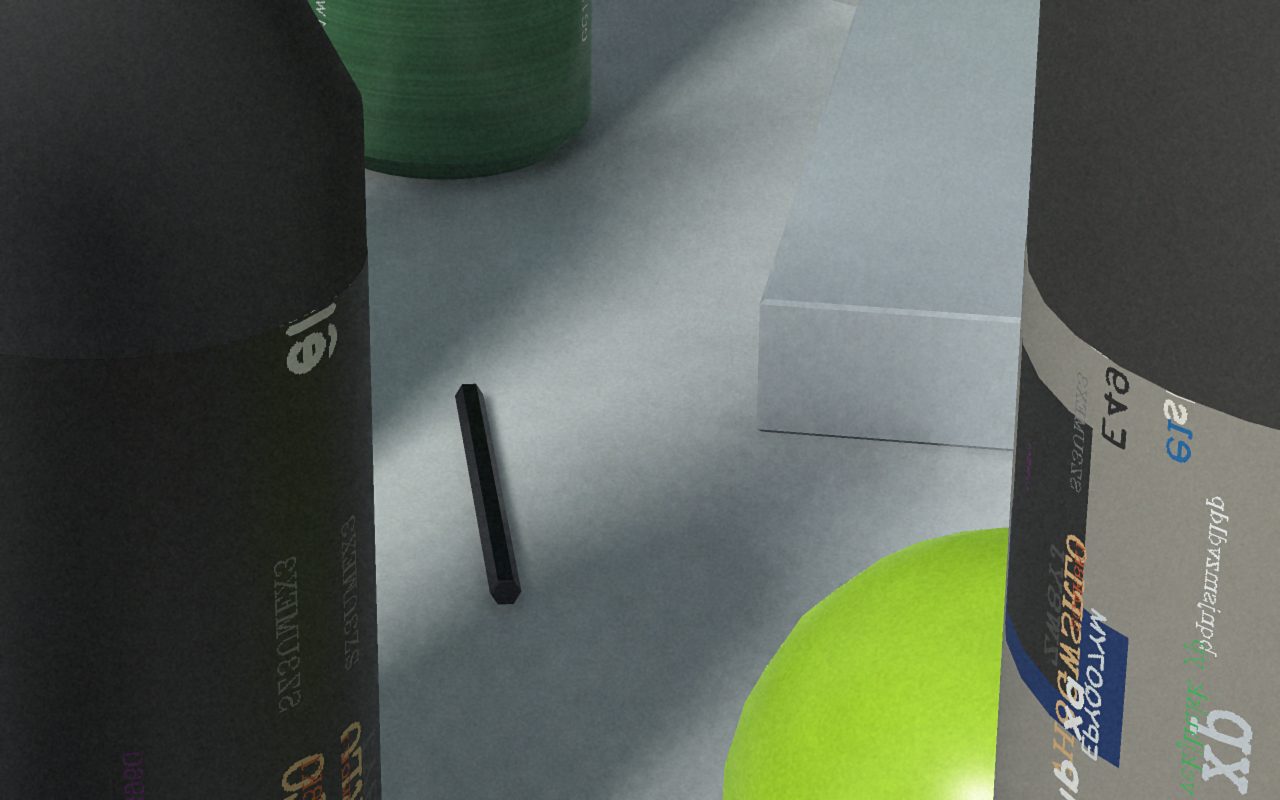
- Estimate the distance between the camera and the point at (88,21). Measure in m. Round it.
- approximately 0.43 metres
- Work out how far the point at (278,37) is from the point at (725,18). Measure in m. Round it.
- approximately 0.45 metres
- ok so the point at (1071,612) and the point at (718,779), which one is further away from the camera in this shot
- the point at (718,779)
